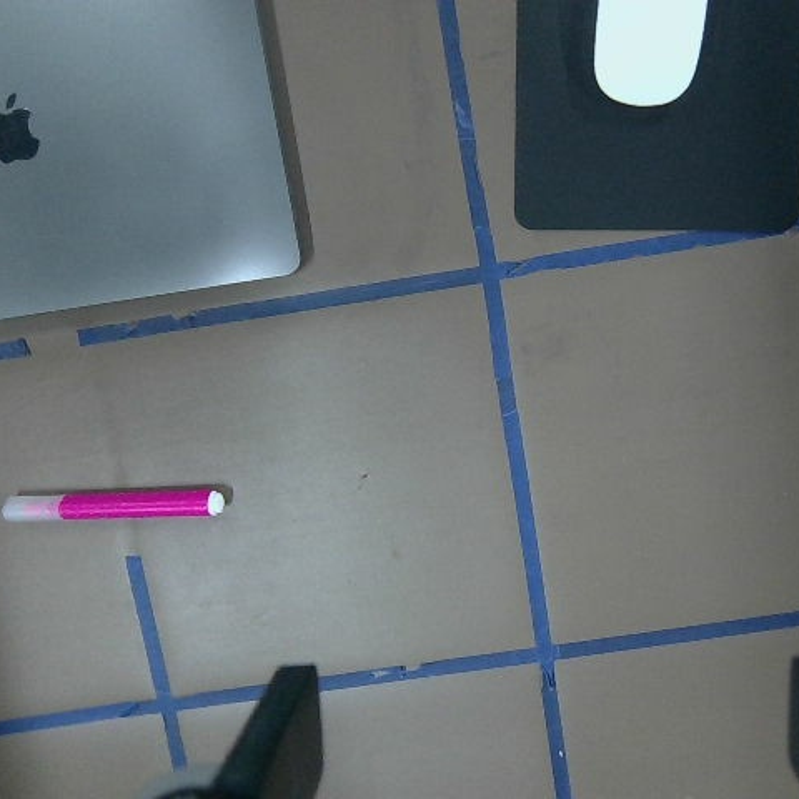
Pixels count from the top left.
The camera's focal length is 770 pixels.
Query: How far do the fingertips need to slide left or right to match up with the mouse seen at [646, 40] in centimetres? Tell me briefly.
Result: About 7.2 centimeters right.
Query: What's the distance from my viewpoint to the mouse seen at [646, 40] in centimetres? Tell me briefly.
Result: Looks like 42.4 centimeters.
